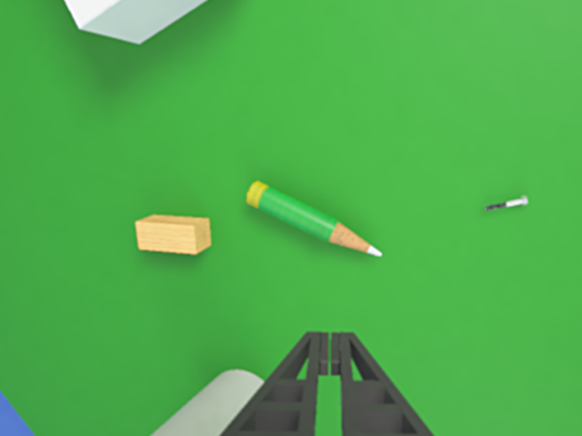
I want to know how far the block @ (173, 233) is from the bolt @ (521, 201). Report lengths in mm. No need to be exact. Format: JSON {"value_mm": 220}
what is distance of pixel (326, 186) to the camera
Report lengths in mm. No need to be exact. Format: JSON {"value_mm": 254}
What's the camera's distance to pixel (400, 94)? Report lengths in mm. No need to be exact. Format: JSON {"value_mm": 226}
what is distance of the block @ (173, 233) to the camera
Report lengths in mm. No need to be exact. Format: JSON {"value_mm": 277}
